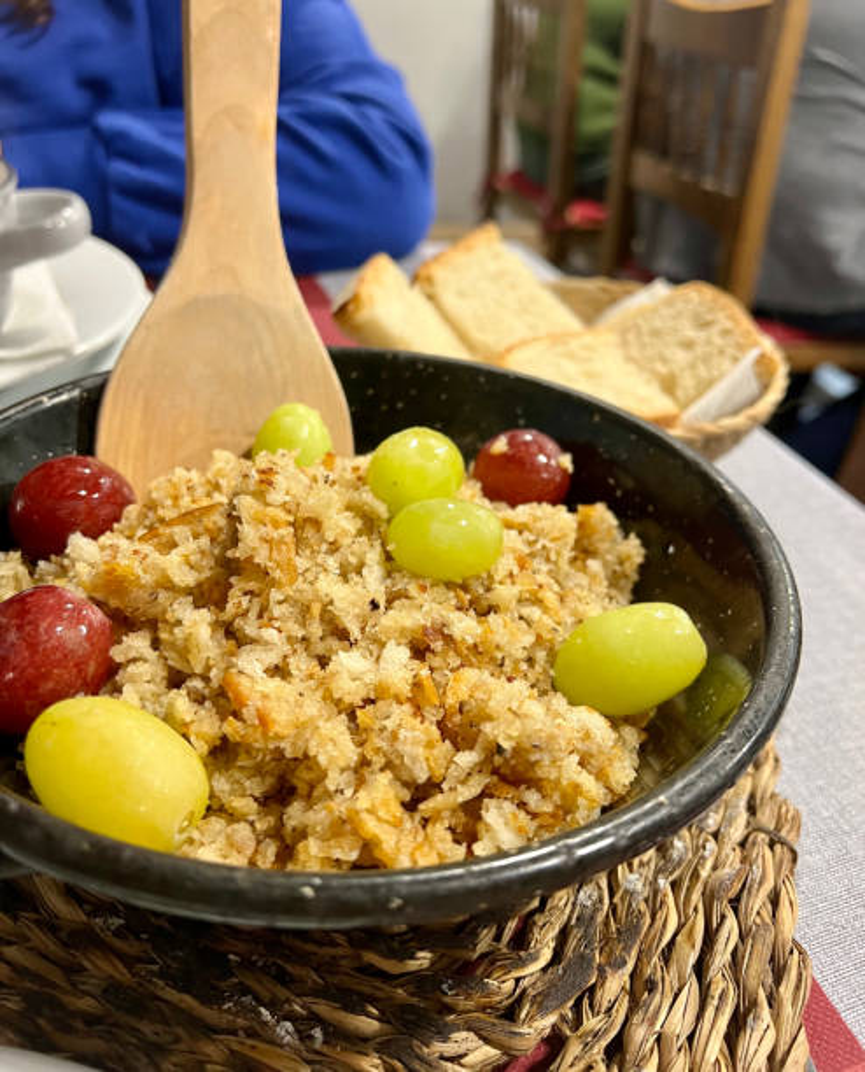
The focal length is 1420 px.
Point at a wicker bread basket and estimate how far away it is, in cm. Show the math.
Pixel: (696, 431)
Edges: (561, 279), (764, 423)
Span in the image = sqrt((764 - 561)**2 + (423 - 279)**2) = 249 px
Real span ~ 14.5 cm
Depth = focal length * real span / span in the image = 1420 * 14.5 / 249 = 82.7 cm
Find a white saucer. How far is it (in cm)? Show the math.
Pixel: (98, 293)
Edges: (91, 239), (105, 345)
Span in the image = sqrt((105 - 91)**2 + (345 - 239)**2) = 107 px
Real span ~ 5.8 cm
Depth = focal length * real span / span in the image = 1420 * 5.8 / 107 = 77.0 cm
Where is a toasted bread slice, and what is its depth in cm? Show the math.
Pixel: (592, 372)
Edges: (517, 344), (678, 409)
Span in the image = sqrt((678 - 517)**2 + (409 - 344)**2) = 174 px
Real span ~ 10.7 cm
Depth = focal length * real span / span in the image = 1420 * 10.7 / 174 = 87.3 cm
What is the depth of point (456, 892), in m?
0.463
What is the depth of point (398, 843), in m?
0.499
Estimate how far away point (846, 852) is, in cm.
60.4
